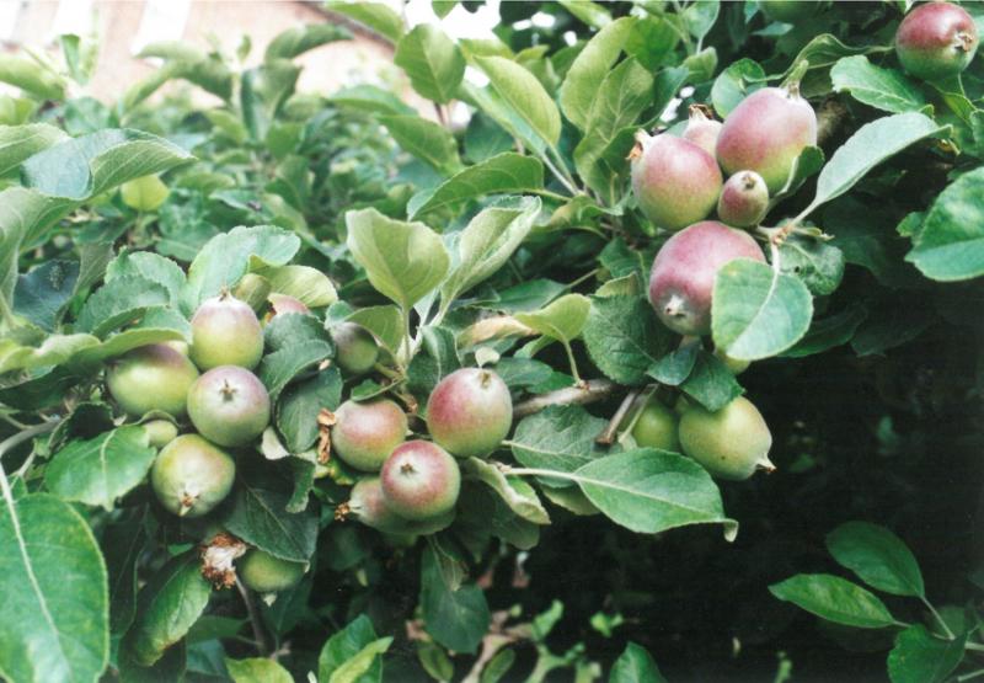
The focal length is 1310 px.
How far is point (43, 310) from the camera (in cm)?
56.2
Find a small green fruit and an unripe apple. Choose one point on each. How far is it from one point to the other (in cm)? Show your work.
Small green fruit: at (727, 439), depth: about 51.8 cm
Unripe apple: at (695, 273), depth: about 49.6 cm
Offset in the image plane: about 6.6 cm
Depth offset = 51.8 - 49.6 = 2.2 cm
Straight-line distance = sqrt(offset in the image plane^2 + depth offset^2) = sqrt(6.6^2 + 2.2^2) = 7.0 cm
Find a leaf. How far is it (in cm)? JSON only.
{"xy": [653, 491], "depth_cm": 51.2}
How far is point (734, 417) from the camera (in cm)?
52.0
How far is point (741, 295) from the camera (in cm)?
47.9
